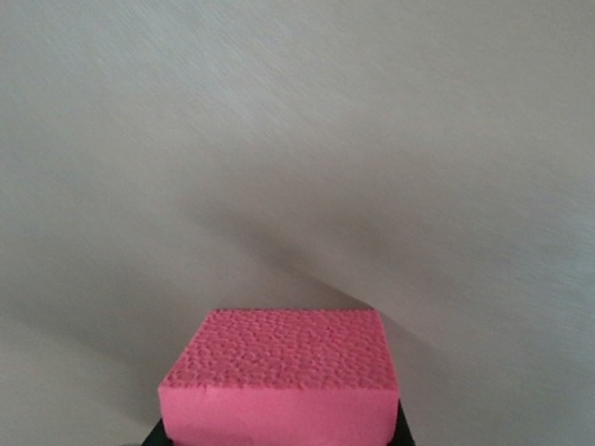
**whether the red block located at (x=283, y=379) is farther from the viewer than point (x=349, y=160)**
No

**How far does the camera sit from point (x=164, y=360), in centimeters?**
18.5 centimeters

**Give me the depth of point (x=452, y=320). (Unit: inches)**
6.9 inches

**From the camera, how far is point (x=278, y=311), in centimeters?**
17.0 centimeters

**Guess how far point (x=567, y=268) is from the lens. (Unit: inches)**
6.6 inches

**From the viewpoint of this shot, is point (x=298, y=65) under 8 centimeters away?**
No

